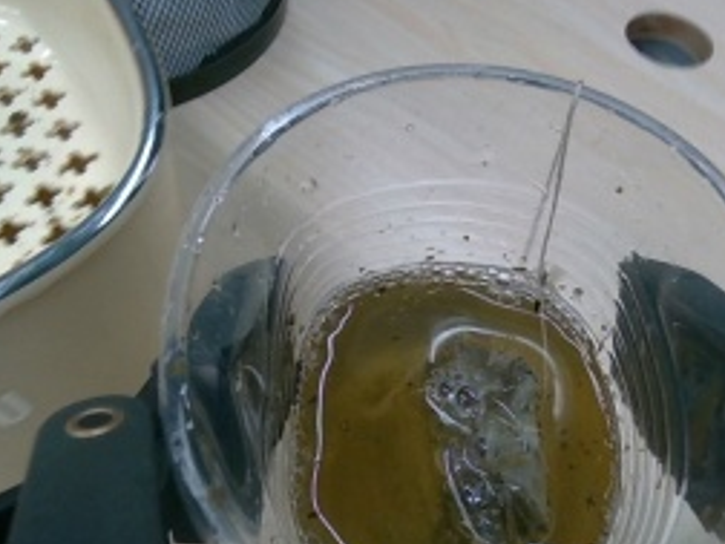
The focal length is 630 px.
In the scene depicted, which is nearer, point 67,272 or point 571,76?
point 67,272

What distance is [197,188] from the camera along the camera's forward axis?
28.1cm

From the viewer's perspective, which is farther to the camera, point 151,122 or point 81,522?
point 151,122

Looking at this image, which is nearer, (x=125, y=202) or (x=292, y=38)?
(x=125, y=202)

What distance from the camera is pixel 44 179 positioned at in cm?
14.8

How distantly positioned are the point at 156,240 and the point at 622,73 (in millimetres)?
283

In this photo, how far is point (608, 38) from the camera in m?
0.340

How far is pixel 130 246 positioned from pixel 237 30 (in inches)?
8.76

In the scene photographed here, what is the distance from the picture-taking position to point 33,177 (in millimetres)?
149

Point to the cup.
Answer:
(481, 346)

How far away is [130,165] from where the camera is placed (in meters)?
0.115

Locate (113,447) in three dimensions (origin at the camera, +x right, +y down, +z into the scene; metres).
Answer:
(-0.026, 0.018, 0.067)

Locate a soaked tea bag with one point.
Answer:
[490, 438]

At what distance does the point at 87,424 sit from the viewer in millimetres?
73

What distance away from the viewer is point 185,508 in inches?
2.70

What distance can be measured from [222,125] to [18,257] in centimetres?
17.8

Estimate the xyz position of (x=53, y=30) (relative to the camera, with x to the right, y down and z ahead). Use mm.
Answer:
(-84, -66, 172)

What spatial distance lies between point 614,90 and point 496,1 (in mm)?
92

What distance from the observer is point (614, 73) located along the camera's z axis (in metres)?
0.324
